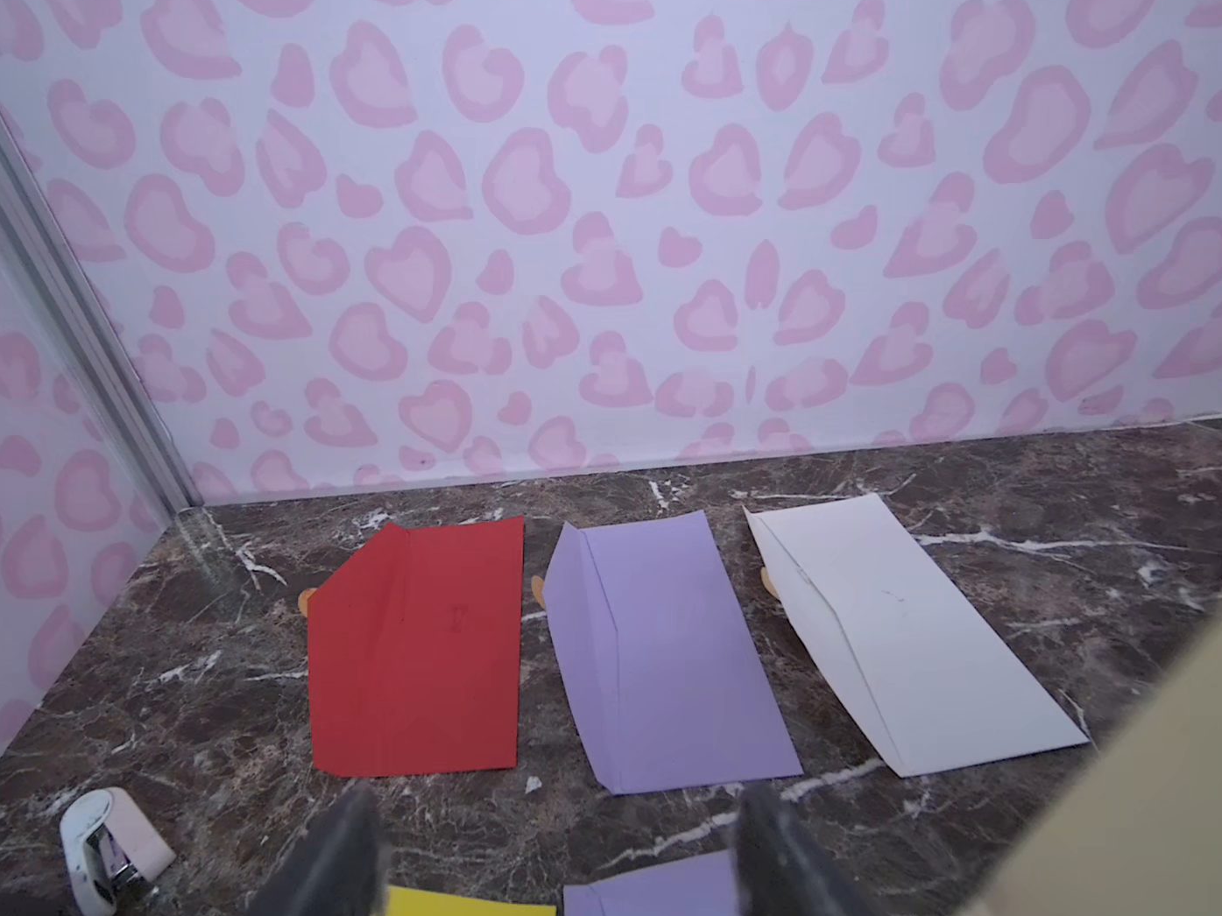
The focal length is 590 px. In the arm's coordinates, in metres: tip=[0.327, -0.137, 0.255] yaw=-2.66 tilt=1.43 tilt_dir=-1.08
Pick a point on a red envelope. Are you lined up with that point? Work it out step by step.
Red envelope: at (418, 654)
Where the gripper would land if lowered vertically: below the image
Error right in the image: about -0.111 m
Error up in the image: about 0.235 m
Image right, in the arm's axes = (cos(yaw), sin(yaw)) = (cos(-2.66), sin(-2.66)) = (-0.886, -0.463)
Image up, in the arm's axes = (-sin(yaw), cos(yaw)) = (0.463, -0.886)
Move = error right * image right + error up * image up = -0.111 * (-0.886, -0.463) + 0.235 * (0.463, -0.886) = (0.207, -0.157) m
New position = tip + move = (0.327, -0.137) + (0.207, -0.157) = (0.534, -0.294) m
Distance to move = sqrt(0.207^2 + (-0.157)^2) = 0.260 m
Lined up (within 0.02 m)? 0.260 >= 0.02, so no
